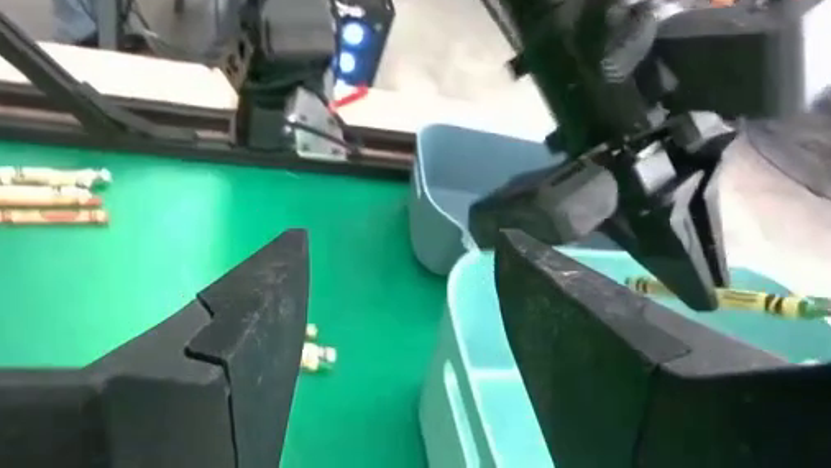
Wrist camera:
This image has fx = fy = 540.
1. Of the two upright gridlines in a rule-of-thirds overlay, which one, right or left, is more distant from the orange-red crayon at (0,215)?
Right
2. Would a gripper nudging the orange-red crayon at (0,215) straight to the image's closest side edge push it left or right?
Left
